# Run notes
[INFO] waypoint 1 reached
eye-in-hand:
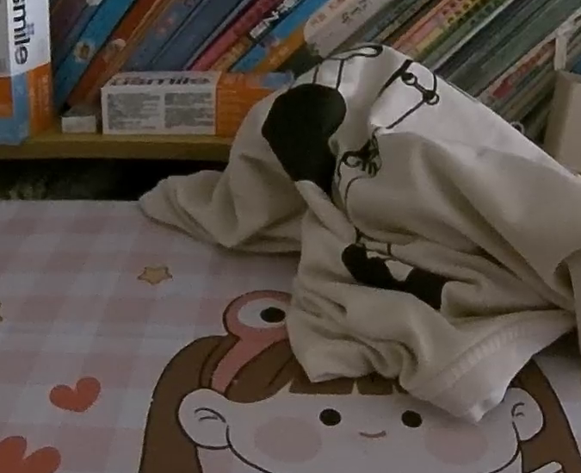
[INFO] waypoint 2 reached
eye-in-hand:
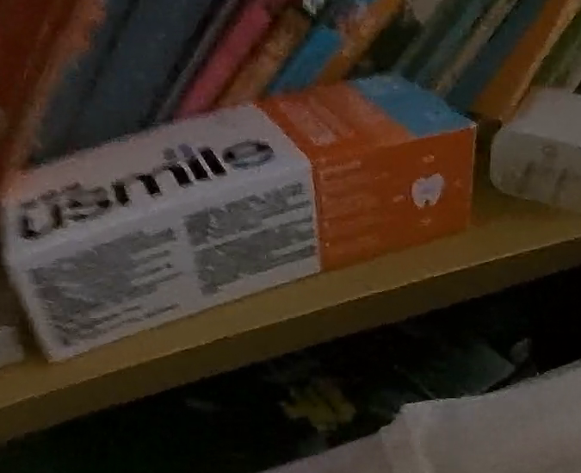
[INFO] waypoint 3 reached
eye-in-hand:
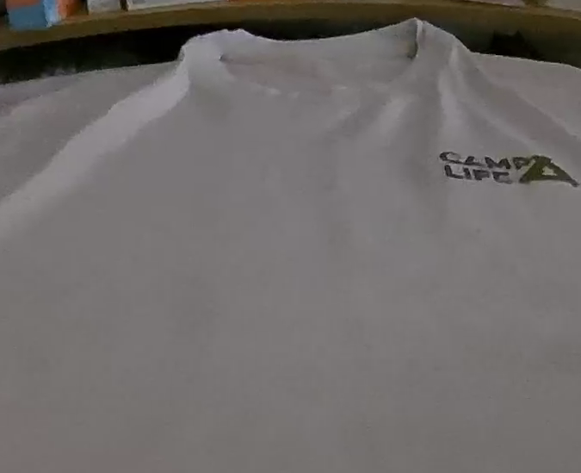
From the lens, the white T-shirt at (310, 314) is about 0.26 meters away.
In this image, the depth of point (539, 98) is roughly 0.41 meters.
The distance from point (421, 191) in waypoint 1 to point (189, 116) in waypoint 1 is 0.24 meters.
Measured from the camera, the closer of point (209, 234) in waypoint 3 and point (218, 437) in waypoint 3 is point (218, 437) in waypoint 3.
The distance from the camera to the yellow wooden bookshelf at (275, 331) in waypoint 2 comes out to 0.19 meters.
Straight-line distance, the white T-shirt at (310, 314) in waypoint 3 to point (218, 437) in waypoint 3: 0.07 meters.
